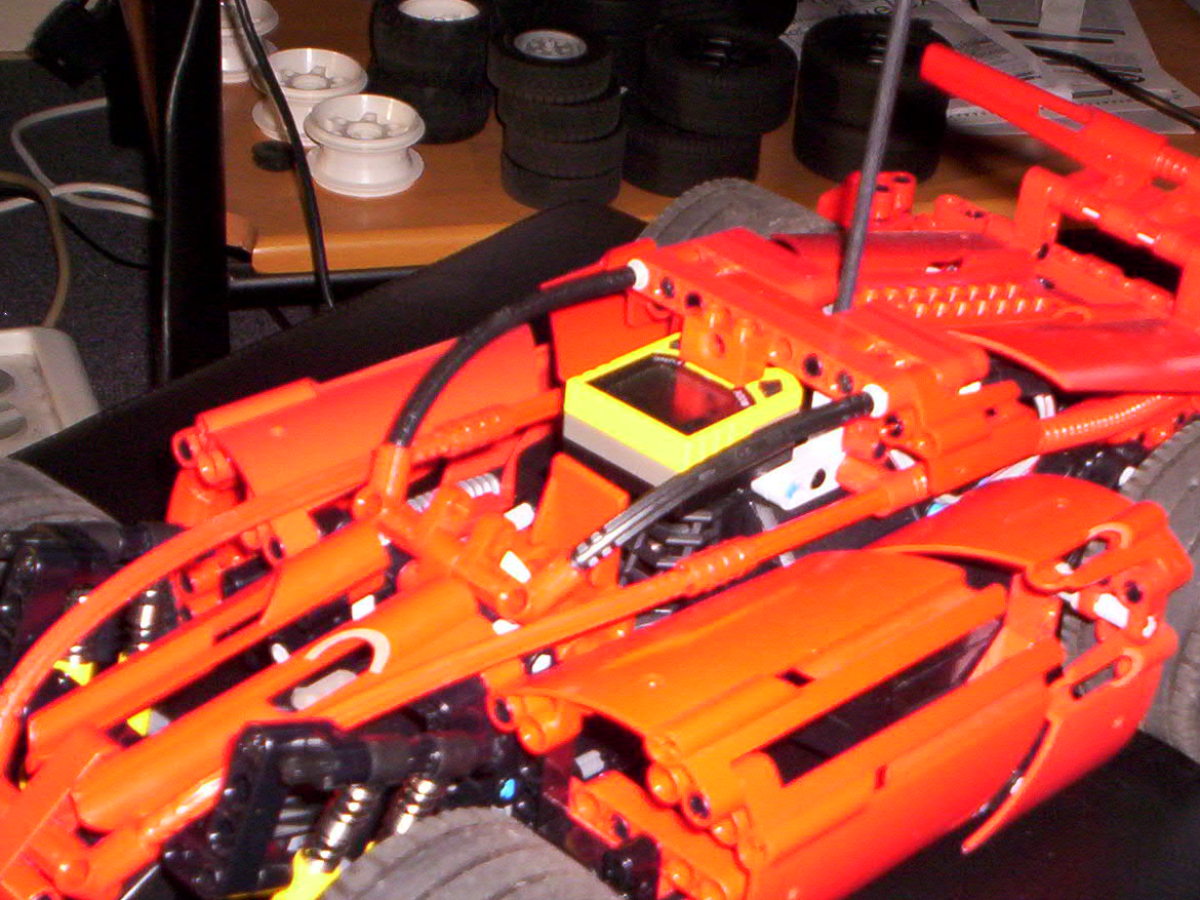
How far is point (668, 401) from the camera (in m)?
0.45
